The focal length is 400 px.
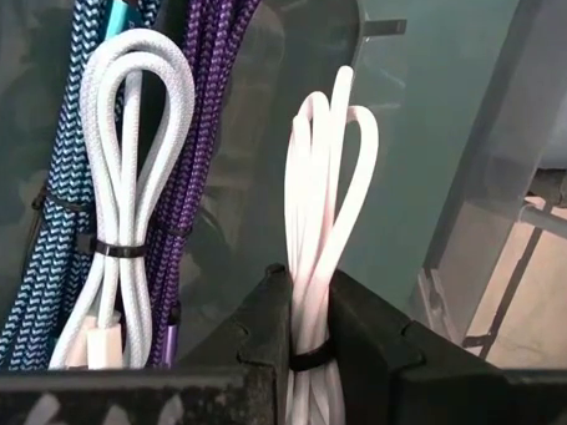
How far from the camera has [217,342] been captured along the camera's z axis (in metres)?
0.065

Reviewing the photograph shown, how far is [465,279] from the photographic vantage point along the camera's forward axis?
9.88 inches

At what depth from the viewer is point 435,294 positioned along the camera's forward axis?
0.239 meters

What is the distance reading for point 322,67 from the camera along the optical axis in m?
0.156

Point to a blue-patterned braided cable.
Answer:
(67, 151)

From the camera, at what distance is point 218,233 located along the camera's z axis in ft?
0.532

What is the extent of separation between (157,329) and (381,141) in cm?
12.2

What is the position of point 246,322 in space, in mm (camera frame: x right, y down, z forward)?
(-7, 20, 72)

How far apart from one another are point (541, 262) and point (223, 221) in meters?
1.995

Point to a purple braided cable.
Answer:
(196,135)

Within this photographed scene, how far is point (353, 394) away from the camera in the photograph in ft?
0.267

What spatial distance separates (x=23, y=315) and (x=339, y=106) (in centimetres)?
11.2

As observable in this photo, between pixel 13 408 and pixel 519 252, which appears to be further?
pixel 519 252

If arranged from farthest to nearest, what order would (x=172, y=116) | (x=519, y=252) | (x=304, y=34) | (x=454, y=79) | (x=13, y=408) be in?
1. (x=519, y=252)
2. (x=454, y=79)
3. (x=304, y=34)
4. (x=172, y=116)
5. (x=13, y=408)

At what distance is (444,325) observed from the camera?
0.244 metres

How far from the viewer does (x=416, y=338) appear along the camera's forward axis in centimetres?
6.8

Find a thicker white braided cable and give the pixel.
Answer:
(125, 200)

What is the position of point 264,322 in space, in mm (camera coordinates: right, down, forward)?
(-3, 20, 72)

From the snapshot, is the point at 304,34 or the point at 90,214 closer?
the point at 90,214

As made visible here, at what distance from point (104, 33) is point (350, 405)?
0.349ft
